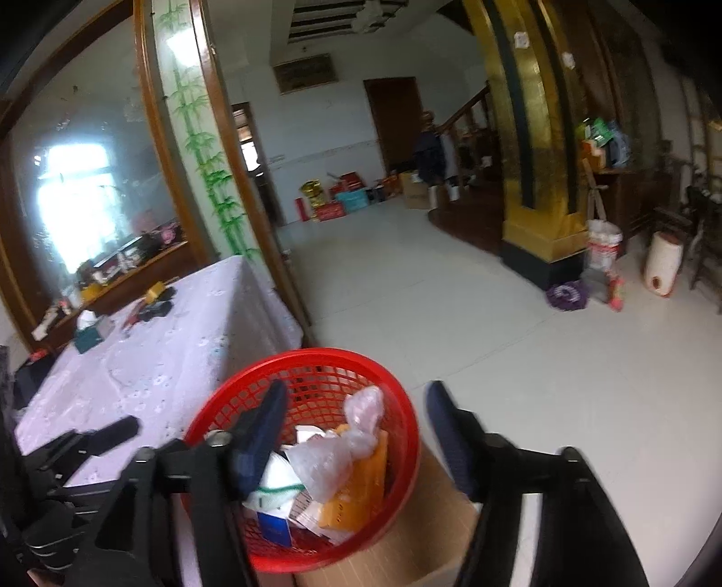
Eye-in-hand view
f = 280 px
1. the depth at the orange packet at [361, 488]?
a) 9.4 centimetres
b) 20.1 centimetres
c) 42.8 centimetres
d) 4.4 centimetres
b)
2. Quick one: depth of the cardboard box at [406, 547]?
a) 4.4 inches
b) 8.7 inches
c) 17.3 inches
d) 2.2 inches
b)
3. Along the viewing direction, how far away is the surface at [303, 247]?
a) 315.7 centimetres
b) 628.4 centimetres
a)
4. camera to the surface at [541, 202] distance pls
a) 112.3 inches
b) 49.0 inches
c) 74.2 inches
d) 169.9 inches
b)
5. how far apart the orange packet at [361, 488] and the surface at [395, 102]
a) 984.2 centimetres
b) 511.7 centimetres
b)
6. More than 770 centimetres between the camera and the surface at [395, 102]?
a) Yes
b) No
b)
